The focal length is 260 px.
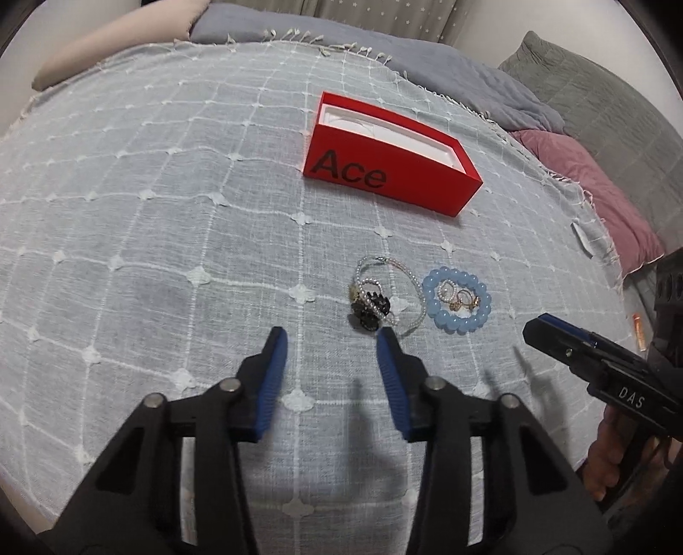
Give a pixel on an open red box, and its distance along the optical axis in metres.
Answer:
[396,175], 0.234 metres

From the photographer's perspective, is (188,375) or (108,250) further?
(108,250)

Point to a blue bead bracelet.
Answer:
[457, 302]

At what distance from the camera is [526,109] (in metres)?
0.705

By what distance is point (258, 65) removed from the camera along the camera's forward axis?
1.368 ft

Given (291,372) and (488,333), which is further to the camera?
(488,333)

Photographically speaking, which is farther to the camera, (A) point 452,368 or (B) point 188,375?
(A) point 452,368

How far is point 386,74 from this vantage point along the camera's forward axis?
0.544m

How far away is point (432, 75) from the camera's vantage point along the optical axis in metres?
0.620

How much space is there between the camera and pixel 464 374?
171mm

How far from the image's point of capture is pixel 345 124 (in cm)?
25.0

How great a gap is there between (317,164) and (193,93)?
27.2cm

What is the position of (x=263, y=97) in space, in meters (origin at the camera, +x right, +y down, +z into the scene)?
(-0.100, -0.255, 0.323)

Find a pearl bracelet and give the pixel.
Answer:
(410, 294)

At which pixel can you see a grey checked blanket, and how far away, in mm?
(170, 213), 180 mm

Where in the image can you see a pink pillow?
(598, 188)

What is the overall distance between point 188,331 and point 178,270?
45 millimetres

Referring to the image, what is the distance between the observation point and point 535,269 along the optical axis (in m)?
0.274

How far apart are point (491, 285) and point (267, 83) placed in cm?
45.0

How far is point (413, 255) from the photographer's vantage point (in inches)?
8.75

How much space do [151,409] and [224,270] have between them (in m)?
0.117

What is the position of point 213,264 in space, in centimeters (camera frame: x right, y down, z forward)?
(-8.0, -0.3, 16.8)
